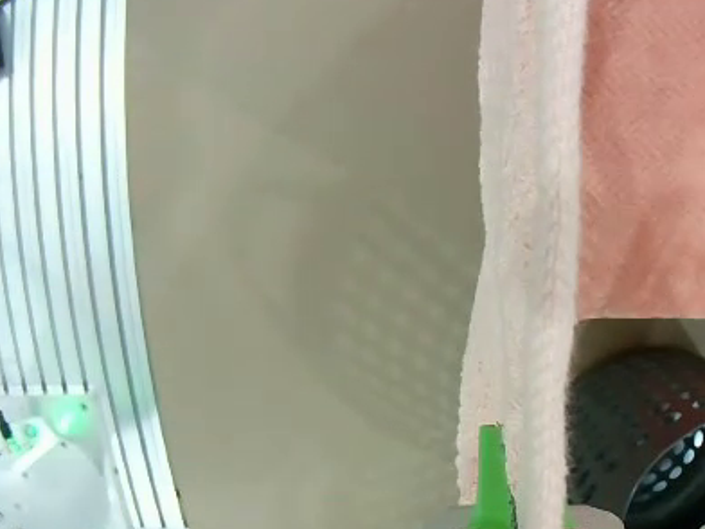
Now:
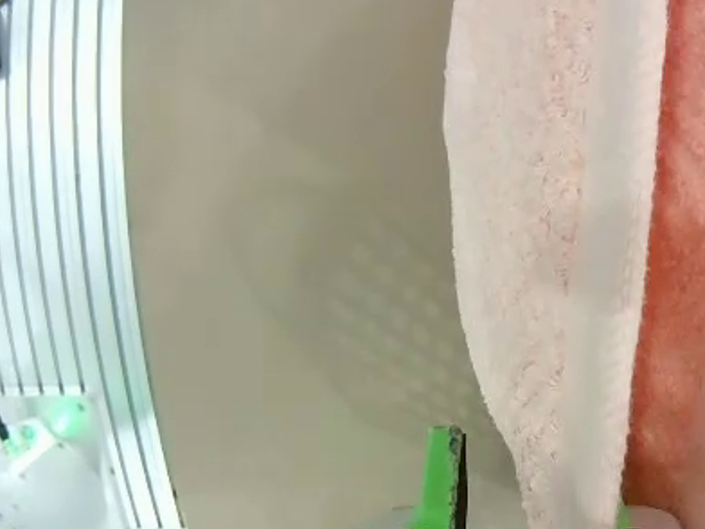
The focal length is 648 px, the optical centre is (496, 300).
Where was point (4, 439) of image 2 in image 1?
[7, 438]
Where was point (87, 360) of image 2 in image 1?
[90, 359]
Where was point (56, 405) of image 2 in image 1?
[59, 404]
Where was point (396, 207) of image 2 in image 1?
[399, 207]
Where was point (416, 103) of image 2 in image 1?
[419, 102]
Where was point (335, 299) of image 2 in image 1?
[337, 299]
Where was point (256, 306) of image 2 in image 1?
[258, 306]
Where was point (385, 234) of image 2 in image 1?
[388, 234]
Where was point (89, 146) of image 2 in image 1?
[92, 145]
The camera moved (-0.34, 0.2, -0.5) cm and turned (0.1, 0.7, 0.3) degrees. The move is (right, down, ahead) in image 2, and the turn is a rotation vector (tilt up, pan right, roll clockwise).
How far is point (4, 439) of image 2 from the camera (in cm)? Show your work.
In image 1: (7, 438)
Lens distortion: too large to triangulate
Depth by eye ≈ 56.3 cm
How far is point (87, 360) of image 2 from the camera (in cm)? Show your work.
In image 1: (90, 359)
Lens distortion: too large to triangulate
Depth by eye ≈ 61.5 cm
